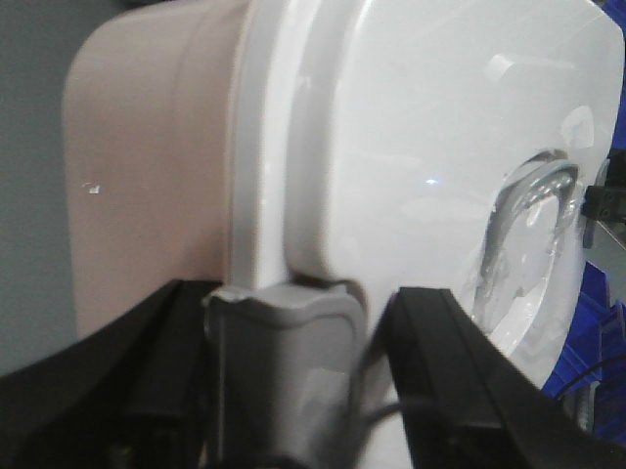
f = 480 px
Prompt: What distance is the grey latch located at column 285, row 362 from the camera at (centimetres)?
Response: 9 centimeters.

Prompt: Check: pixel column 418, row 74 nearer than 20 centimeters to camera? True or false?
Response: True.

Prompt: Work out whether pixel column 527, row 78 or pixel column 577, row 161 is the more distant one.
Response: Pixel column 577, row 161.

